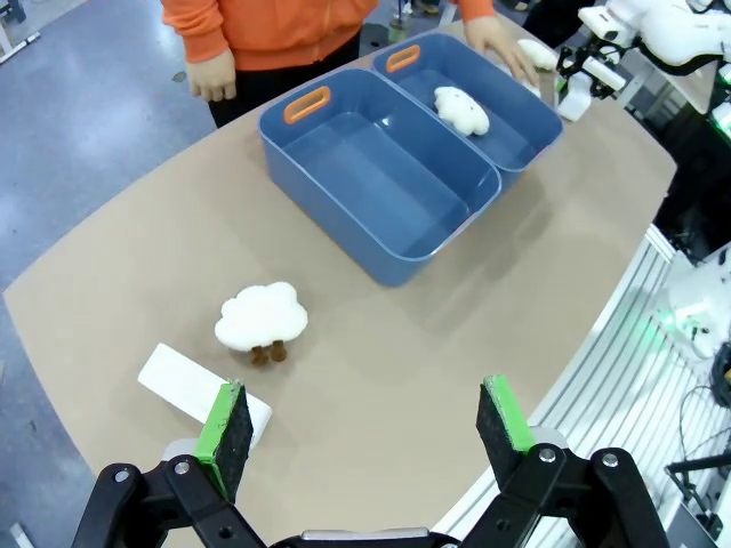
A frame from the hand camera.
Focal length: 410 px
Please compare the point at x=19, y=349 and the point at x=418, y=145 and say which is nearer to the camera.
Answer: point at x=418, y=145
Please compare the point at x=391, y=49 and the point at x=48, y=404 and say which is nearer to the camera.
Answer: point at x=391, y=49
Please compare the point at x=512, y=211 and the point at x=287, y=168 and say which is nearer to the camera.
Answer: point at x=287, y=168
Tell me how far into the scene the point at x=170, y=30 sits, measured from the camera. Measure in cm.
Answer: 193.0
Find the real distance, not the image one, between the point at x=48, y=404 and the point at x=391, y=49. Measure in cm.
Answer: 148.1
Between the point at x=512, y=211 and the point at x=418, y=145, how far is it (cm)?
Answer: 17.4
